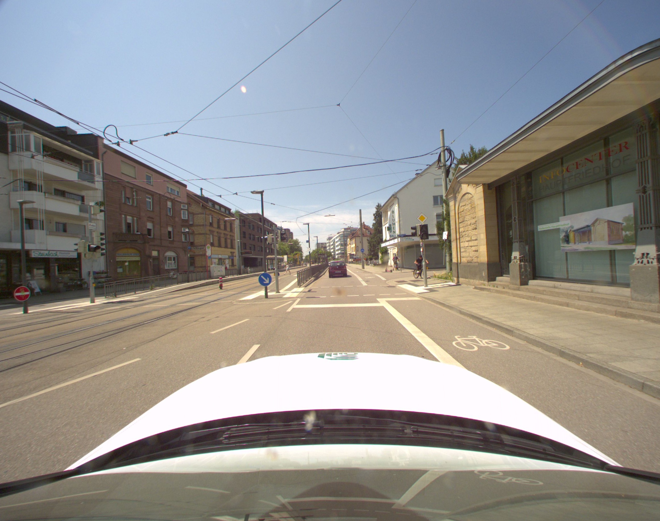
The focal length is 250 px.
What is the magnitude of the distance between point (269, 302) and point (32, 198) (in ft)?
70.2

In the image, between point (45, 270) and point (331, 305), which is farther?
point (45, 270)

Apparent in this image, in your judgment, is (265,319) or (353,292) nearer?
(265,319)

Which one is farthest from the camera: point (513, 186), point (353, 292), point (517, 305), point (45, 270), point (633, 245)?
point (45, 270)

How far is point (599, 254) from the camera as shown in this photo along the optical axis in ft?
20.7

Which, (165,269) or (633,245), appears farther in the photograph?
(165,269)

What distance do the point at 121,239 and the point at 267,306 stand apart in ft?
88.9

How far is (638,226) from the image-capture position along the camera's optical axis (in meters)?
4.95

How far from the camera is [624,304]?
16.9ft

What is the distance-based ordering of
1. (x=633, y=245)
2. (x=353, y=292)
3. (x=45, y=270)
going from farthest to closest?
1. (x=45, y=270)
2. (x=353, y=292)
3. (x=633, y=245)

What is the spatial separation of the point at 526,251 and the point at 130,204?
36.5m

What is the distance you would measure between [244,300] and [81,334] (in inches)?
196

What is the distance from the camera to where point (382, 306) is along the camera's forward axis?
26.4ft

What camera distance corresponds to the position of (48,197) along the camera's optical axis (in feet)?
60.2

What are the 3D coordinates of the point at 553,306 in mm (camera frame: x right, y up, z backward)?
(5519, -1178, -6231)

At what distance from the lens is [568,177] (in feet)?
22.8

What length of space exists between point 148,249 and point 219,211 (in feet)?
74.4

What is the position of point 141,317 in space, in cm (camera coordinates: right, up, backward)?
(-641, -193, -819)

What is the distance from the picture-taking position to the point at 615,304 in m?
5.28

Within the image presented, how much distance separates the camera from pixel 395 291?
1156 centimetres

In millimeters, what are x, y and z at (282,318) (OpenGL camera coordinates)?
(-1397, -1572, -6612)

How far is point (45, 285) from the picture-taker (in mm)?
19693

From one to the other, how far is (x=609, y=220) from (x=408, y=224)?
28.1 m
